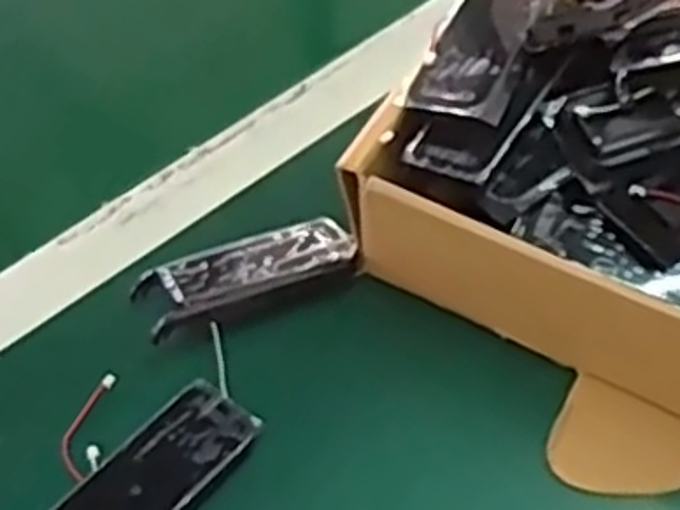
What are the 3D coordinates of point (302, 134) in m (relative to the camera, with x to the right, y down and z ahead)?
(-0.022, -0.067, 0.575)

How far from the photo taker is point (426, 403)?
0.475 metres

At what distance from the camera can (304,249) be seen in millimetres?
508

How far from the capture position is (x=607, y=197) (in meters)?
0.451

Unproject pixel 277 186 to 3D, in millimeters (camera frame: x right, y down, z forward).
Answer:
(-35, -37, 556)

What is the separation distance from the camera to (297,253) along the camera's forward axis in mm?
507

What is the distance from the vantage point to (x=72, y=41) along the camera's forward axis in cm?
103.1

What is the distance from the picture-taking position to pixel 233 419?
1.497 feet

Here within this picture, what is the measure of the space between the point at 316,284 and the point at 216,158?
0.361 ft

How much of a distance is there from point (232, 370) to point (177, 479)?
0.061 metres

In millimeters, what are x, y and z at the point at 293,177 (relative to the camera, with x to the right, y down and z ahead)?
(-26, -42, 559)

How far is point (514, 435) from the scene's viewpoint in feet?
1.529

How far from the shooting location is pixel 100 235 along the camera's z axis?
533 millimetres

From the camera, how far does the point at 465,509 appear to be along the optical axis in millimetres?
451

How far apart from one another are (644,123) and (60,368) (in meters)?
0.288
